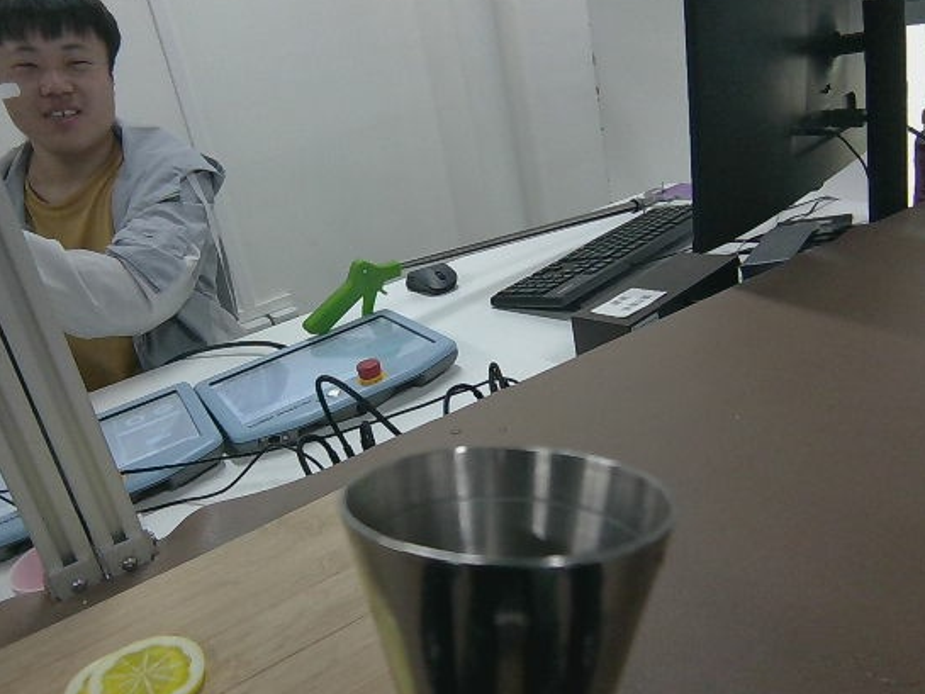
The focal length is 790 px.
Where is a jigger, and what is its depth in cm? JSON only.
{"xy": [508, 562], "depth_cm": 15.4}
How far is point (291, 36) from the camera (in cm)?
244.0
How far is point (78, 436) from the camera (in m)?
0.49
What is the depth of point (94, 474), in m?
0.51
